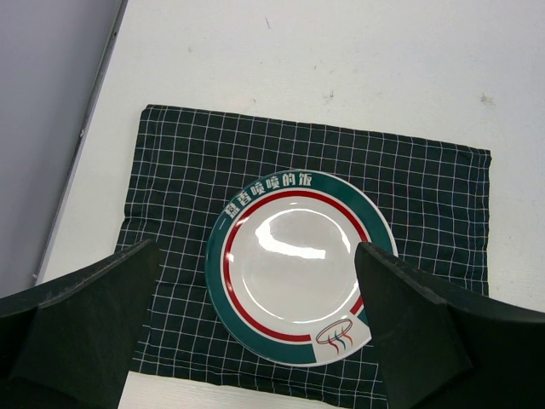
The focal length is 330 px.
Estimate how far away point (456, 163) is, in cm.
37.7
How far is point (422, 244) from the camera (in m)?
0.355
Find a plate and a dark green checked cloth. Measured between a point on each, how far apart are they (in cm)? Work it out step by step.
Plate: at (286, 236), depth ≈ 36.0 cm
Dark green checked cloth: at (196, 157), depth ≈ 37.8 cm
Gap across the image ≈ 13.5 cm
Depth gap = 37.8 - 36.0 = 1.8 cm
Straight-line distance = √(gap across the image² + depth gap²) = √(13.5² + 1.8²) = 13.6 cm
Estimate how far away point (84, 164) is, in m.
0.387
